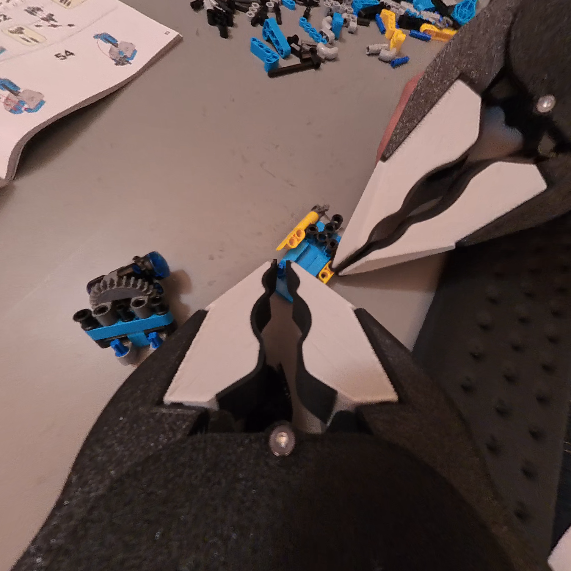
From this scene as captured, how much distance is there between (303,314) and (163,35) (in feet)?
0.882

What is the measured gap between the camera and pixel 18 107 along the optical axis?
150mm

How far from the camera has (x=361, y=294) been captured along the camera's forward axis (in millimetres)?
169

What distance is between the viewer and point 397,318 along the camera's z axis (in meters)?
0.169

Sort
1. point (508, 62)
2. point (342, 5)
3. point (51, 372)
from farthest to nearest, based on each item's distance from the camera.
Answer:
point (342, 5), point (51, 372), point (508, 62)

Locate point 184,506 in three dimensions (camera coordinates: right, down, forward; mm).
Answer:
(-18, 39, 43)

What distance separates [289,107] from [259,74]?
44mm

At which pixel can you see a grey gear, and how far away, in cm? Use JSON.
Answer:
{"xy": [122, 292], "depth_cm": 11.4}

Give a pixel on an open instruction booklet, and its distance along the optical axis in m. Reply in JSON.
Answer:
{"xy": [71, 62], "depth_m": 0.176}

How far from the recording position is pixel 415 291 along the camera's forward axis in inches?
6.98

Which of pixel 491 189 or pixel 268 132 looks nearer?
pixel 491 189

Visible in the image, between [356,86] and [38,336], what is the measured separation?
314 millimetres

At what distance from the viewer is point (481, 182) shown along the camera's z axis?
11.2 centimetres

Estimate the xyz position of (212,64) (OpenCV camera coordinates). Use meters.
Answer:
(-0.063, -0.191, 0.207)

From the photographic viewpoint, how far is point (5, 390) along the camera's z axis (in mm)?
120

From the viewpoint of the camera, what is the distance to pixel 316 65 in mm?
225

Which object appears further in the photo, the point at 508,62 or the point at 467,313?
the point at 467,313

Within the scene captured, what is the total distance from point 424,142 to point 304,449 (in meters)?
0.134

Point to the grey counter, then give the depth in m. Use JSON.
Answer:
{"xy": [200, 173], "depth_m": 0.175}

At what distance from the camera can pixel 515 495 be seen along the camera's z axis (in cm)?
12.7
